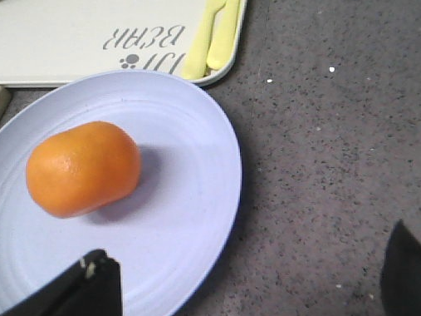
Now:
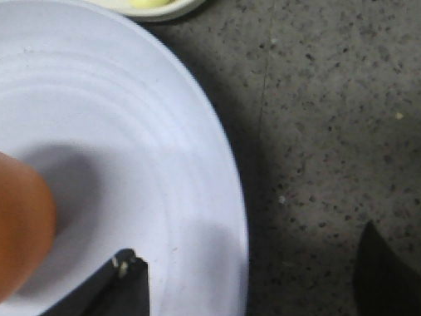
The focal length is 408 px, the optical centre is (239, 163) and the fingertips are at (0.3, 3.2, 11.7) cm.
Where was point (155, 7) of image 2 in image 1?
[196, 79]
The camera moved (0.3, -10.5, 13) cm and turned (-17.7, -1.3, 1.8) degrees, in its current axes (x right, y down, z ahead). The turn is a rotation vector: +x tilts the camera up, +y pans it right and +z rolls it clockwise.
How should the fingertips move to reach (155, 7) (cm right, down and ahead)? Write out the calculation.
Match in image 1: (196, 79)
Lens distortion: small
Without the rotation = (196, 79) rotated by (17.7, 1.3, -1.8) degrees = (196, -64)
Disparity in y = -64 - 7 = -71 px
Pixels from centre = -64 - 163 = -227 px
Depth = (focal length * move down - pixels from centre * move ahead) / disparity = (408 * (-10.5) - (-227) * 13) / (-71) = (-4284 - (-2951)) / (-71) = -1333 / (-71) = 18.8 cm
Right of the camera = (x - centre x) * depth / focal length = (155 - 239) * 18.8 / 408 = -3.9 cm
Down from the camera = (y - centre y) * depth / focal length = (7 - 163) * 18.8 / 408 = -7.2 cm
Offset = (right, down, depth) - fingertips = (-3.9, -7.2, 18.8) - (0.3, 3.2, 11.7) = (-4.2, -10.4, 7.1) cm
Is that point where the fingertips would close? no
